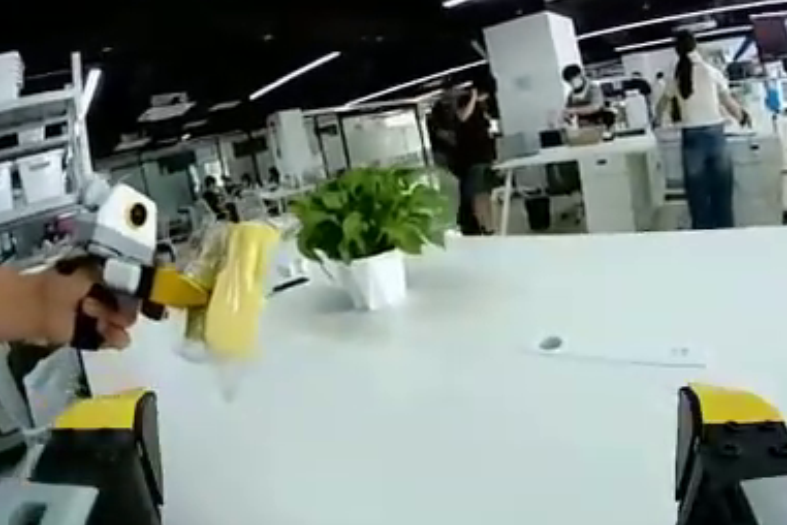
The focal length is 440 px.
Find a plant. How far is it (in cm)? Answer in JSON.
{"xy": [376, 211], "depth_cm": 91.2}
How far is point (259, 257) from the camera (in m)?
0.264
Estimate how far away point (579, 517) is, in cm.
30.3
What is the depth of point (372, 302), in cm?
95.3
